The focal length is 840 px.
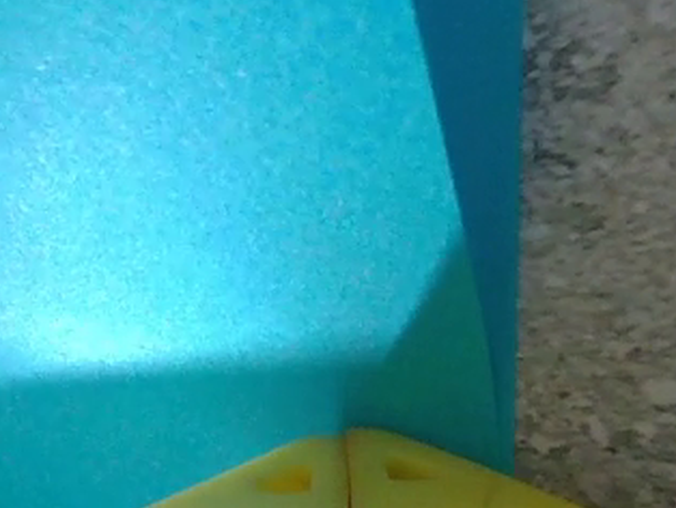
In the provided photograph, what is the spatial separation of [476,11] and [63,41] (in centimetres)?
4.4

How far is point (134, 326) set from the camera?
0.328ft

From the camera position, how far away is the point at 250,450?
0.100 m

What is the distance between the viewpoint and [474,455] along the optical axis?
0.288 ft

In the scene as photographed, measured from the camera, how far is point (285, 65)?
7.8 centimetres

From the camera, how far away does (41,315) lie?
4.17 inches

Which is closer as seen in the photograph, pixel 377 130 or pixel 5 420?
pixel 377 130

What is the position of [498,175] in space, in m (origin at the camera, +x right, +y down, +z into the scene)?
(0.014, -0.007, 0.075)

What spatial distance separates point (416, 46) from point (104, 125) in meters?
0.036

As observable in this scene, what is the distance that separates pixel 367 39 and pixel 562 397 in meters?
0.038

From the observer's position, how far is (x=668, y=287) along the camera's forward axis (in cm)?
7.2

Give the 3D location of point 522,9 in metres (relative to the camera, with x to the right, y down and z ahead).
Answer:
(0.015, -0.021, 0.069)

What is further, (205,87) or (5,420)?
(5,420)

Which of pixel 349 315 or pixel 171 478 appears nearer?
pixel 349 315

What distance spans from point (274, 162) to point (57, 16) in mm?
28

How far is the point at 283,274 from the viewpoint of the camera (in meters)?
0.089

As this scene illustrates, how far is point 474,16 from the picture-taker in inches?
2.77

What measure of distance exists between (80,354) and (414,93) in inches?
2.21

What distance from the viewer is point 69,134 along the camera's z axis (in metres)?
0.091

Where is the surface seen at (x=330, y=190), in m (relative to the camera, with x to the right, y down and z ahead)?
(-0.001, -0.006, 0.082)

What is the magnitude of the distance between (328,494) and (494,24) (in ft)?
0.145
